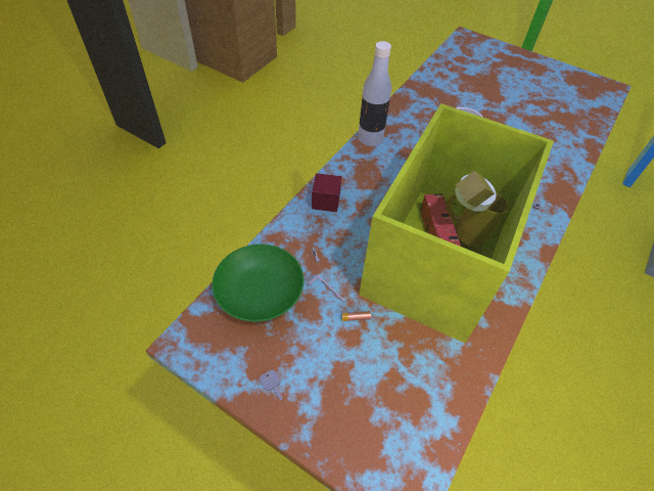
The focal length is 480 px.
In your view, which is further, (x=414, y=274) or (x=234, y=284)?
(x=234, y=284)

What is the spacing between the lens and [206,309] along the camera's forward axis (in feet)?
2.735

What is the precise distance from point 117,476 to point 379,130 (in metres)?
1.244

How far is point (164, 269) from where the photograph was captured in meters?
1.852

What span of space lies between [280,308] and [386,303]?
18.6 centimetres

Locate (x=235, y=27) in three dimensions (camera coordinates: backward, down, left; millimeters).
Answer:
(-2334, -1068, 448)

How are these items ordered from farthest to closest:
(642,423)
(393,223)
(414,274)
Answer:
(642,423)
(414,274)
(393,223)

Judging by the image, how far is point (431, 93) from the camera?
1.231 meters

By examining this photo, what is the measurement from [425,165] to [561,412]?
1.125 m

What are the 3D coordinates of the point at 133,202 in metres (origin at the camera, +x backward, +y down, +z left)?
(-2.051, -0.187, 0.833)

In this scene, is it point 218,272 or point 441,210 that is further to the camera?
point 441,210

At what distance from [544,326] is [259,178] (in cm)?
132.5

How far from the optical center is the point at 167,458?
1.446m

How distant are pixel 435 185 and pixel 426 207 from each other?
69mm

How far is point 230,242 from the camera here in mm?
1940

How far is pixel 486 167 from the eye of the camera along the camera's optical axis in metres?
0.890

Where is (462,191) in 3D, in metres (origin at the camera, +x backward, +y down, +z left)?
(-0.785, -0.088, -0.223)

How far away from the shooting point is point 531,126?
45.91 inches

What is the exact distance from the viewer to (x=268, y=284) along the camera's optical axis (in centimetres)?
86.4

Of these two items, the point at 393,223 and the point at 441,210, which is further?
the point at 441,210

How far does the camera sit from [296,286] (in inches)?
33.28

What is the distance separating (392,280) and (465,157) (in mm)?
295

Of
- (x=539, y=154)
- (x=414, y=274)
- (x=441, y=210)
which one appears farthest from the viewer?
(x=441, y=210)
